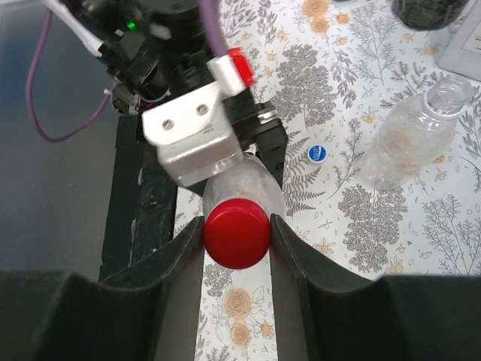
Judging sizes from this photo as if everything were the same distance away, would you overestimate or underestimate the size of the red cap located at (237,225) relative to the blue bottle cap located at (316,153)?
overestimate

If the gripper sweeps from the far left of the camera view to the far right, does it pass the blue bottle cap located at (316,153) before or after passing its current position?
after

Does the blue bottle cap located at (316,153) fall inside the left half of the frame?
no

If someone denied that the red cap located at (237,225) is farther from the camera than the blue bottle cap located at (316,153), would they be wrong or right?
right

